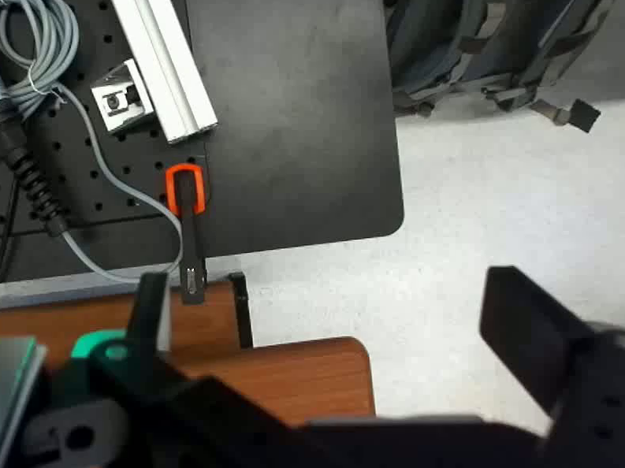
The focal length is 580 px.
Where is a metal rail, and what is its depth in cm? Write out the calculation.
Position in the image: (158, 42)
Endpoints: (128, 43), (180, 23)
Apparent size = √((180 − 128)² + (43 − 23)²) = 56 px
Physical size ≈ 4.1 cm
Depth = focal length × physical size / apparent size = 580 × 4.1 / 56 = 42.5 cm
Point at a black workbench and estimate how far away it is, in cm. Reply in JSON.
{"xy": [292, 83], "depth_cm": 46.8}
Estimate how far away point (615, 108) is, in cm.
122.3
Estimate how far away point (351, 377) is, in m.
0.44
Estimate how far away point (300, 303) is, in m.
1.25
